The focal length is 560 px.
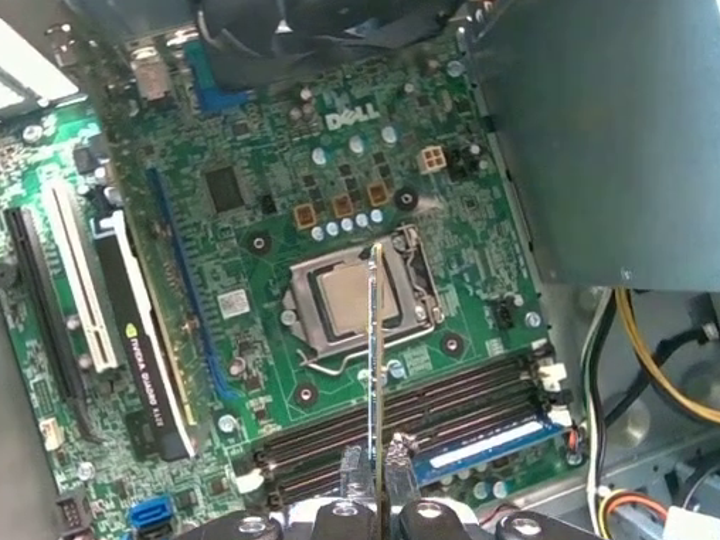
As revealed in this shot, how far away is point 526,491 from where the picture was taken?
288 mm

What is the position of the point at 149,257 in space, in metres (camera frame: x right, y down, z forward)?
(-0.075, -0.005, 0.197)

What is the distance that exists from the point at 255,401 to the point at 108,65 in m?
0.159

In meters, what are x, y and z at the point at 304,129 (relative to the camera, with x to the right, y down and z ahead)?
(-0.027, -0.068, 0.269)

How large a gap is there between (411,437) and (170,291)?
13.1cm

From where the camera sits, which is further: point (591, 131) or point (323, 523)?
point (591, 131)

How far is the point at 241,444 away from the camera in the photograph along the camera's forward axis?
10.40 inches

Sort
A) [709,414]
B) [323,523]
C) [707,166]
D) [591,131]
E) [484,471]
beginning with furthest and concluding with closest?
1. [484,471]
2. [709,414]
3. [591,131]
4. [707,166]
5. [323,523]

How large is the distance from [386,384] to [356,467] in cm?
13.1

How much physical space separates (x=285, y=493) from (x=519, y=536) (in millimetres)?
181

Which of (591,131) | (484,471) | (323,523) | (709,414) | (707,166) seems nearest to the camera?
(323,523)

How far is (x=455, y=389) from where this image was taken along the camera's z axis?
27.3 cm

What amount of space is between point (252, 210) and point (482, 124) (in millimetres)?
124

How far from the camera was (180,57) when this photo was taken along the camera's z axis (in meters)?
0.234

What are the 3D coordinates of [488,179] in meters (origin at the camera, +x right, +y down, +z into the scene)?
(0.064, -0.046, 0.284)

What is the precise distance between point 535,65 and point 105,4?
0.170 m

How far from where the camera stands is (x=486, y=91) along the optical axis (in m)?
0.289

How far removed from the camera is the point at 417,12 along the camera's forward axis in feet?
0.666

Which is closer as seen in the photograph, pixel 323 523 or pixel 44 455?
pixel 323 523

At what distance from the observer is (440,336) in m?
0.279

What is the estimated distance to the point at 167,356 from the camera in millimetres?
194

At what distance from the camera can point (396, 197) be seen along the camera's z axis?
27.5cm

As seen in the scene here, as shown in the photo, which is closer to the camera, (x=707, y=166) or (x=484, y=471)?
(x=707, y=166)
